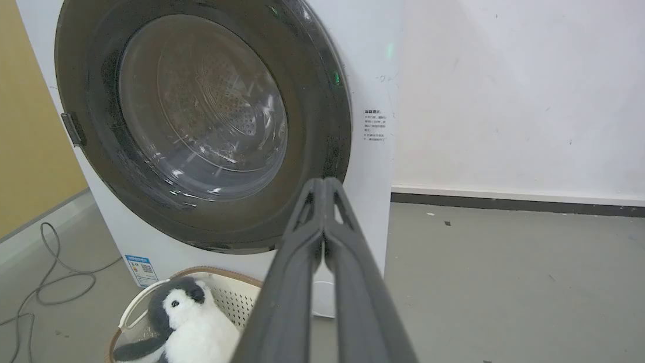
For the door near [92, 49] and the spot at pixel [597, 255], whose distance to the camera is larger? The spot at pixel [597, 255].
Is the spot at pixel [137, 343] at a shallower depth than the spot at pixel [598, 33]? Yep.
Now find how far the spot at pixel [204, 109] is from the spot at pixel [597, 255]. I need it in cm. 108.1 cm.
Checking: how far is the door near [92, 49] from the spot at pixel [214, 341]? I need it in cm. 51.6 cm.
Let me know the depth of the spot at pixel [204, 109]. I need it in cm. 49.8 cm.
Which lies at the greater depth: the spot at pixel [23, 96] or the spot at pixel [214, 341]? The spot at pixel [23, 96].
